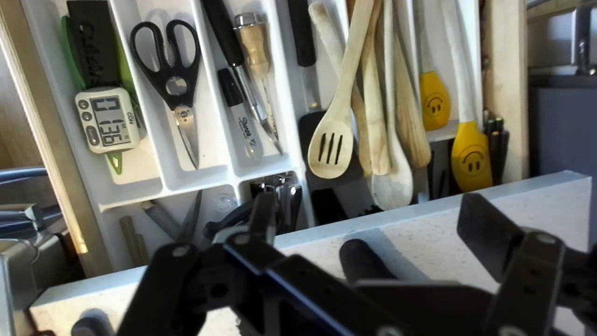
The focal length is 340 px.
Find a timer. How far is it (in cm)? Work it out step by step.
Location: (107, 120)
Opposite edges: (99, 88), (116, 151)
Size in the image = sqrt((116 - 99)^2 + (151 - 88)^2) = 65 px
True size ≈ 8.3 cm
Depth = focal length * true size / size in the image = 340 * 8.3 / 65 = 43.4 cm
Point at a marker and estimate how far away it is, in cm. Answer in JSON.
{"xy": [241, 116], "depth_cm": 48.6}
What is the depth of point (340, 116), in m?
0.46
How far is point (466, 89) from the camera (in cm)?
49.7
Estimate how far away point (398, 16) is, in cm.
47.7
